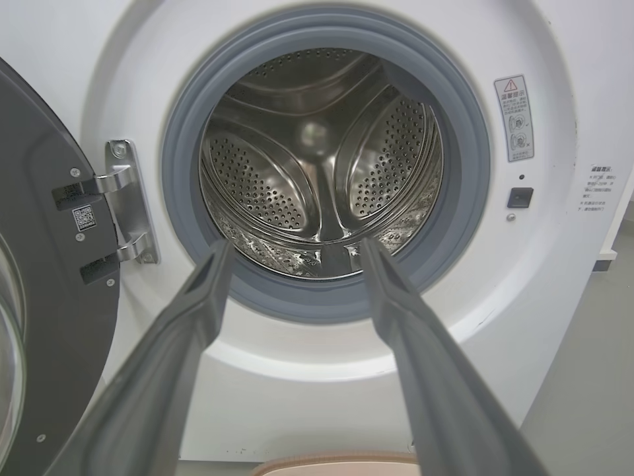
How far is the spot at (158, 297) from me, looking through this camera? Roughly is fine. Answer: 39 centimeters
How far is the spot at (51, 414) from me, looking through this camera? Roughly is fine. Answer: 29 centimeters
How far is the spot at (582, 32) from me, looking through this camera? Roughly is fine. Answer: 26 centimeters
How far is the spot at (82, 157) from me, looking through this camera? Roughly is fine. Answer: 27 centimeters
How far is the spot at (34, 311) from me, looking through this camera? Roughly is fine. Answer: 26 centimeters
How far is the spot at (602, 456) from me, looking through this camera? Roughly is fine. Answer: 56 centimeters
